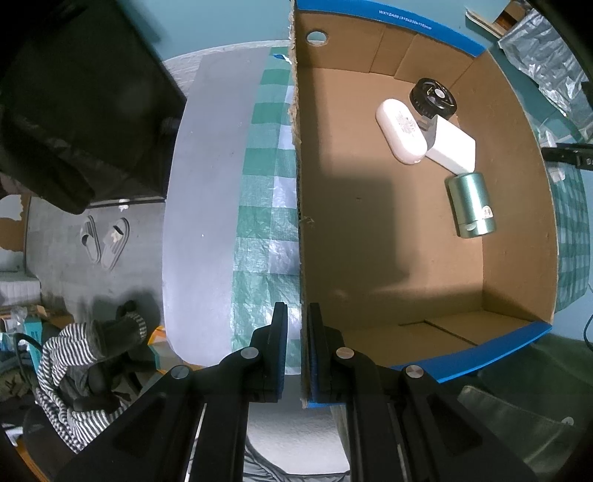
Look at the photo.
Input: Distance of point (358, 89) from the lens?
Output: about 0.209 m
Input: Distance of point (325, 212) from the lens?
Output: about 0.200 m
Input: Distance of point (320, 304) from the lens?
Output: about 0.196 m
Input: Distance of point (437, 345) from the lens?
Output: about 0.131 m
